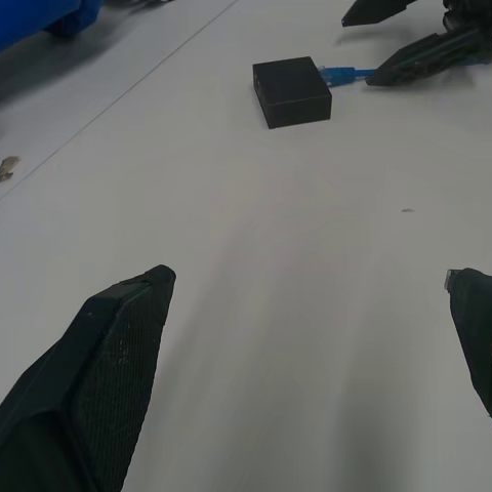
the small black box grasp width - 0.044 m
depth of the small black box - 0.261 m
